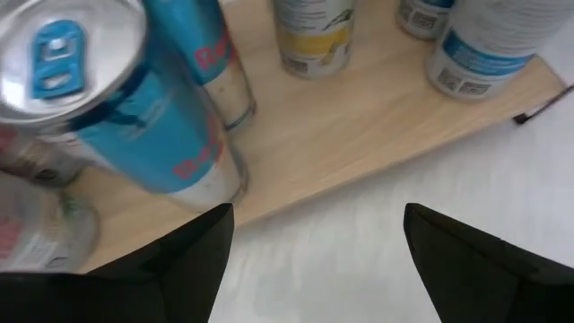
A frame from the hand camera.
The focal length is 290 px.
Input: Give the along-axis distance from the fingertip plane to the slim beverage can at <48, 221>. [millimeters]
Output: Still 43 millimeters.
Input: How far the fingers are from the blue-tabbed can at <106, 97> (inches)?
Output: About 3 inches.
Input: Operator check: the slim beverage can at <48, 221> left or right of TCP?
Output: Pretty sure it's left.
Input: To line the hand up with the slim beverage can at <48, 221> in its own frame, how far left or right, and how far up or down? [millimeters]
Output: It's 145 millimeters to the left and 29 millimeters down in the gripper's frame.
